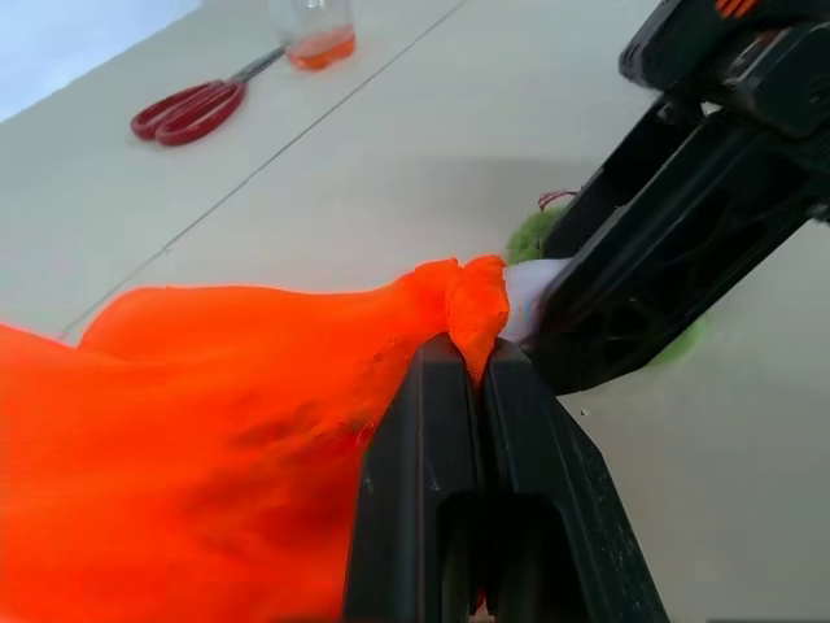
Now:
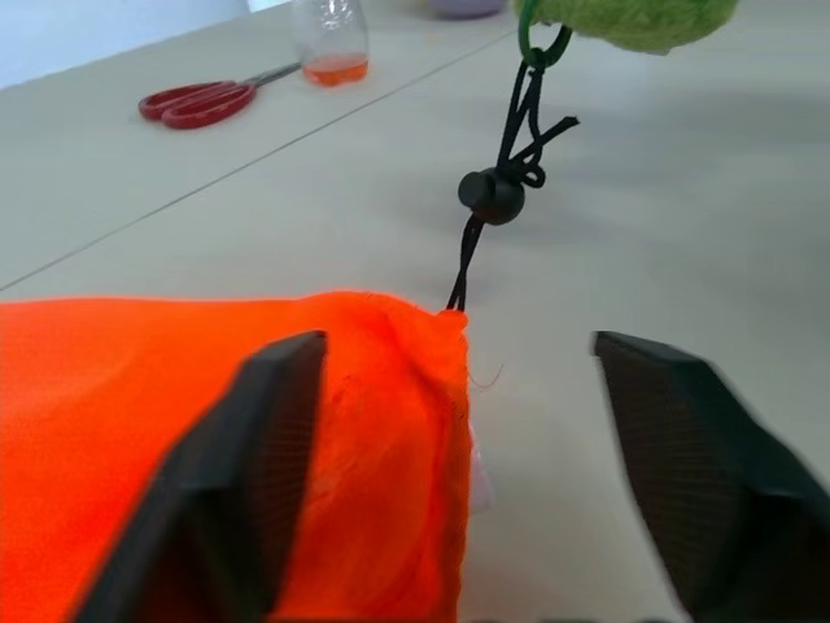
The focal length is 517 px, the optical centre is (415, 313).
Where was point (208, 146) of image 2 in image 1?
[205, 161]
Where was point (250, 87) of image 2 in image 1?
[239, 85]
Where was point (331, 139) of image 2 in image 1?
[326, 134]
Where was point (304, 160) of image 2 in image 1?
[302, 163]
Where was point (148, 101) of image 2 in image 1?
[139, 120]
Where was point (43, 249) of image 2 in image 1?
[65, 304]
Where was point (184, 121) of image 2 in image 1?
[178, 136]
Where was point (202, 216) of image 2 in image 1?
[209, 245]
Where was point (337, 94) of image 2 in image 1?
[327, 76]
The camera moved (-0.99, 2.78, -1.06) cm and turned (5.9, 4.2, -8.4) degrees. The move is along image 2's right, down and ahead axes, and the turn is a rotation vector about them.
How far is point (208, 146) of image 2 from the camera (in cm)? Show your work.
In image 1: (205, 161)
Lens distortion: small
With the camera's turn undone = (205, 161) rotated by (-5.9, -4.2, 8.4) degrees = (187, 182)
Parallax in y = 182 - 146 = 36 px
Pixels from centre = 182 - 313 = -131 px
Depth = (focal length * move down - pixels from centre * move ahead) / parallax = (517 * 2.78 - (-131) * (-1.06)) / 36 = (1437.26 - 138.86) / 36 = 1298.4 / 36 = 36.1 cm
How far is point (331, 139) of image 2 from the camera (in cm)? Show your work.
In image 1: (326, 134)
Lens distortion: small
With the camera's turn undone = (326, 134) rotated by (-5.9, -4.2, 8.4) degrees = (313, 176)
Parallax in y = 176 - 139 = 37 px
Pixels from centre = 176 - 313 = -137 px
Depth = (focal length * move down - pixels from centre * move ahead) / parallax = (517 * 2.78 - (-137) * (-1.06)) / 37 = (1437.26 - 145.22) / 37 = 1292.04 / 37 = 34.9 cm
